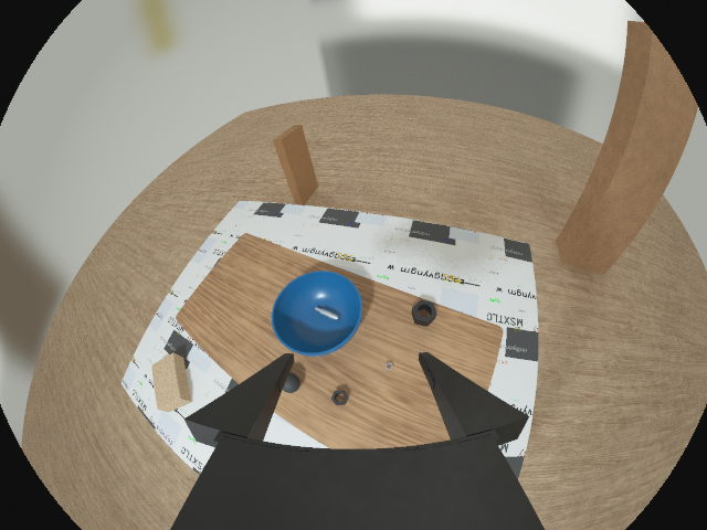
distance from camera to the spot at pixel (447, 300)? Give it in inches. It's roughly 13.4 inches from the lens.
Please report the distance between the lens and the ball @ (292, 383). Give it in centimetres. 27.1 centimetres or so.
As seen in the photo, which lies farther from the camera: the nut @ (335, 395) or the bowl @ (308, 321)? The bowl is further.
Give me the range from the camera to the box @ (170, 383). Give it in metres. Somewhere near 0.271 metres.
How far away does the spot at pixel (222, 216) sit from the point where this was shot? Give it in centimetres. It's about 171.1 centimetres away.
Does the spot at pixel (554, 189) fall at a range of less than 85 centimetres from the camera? No.
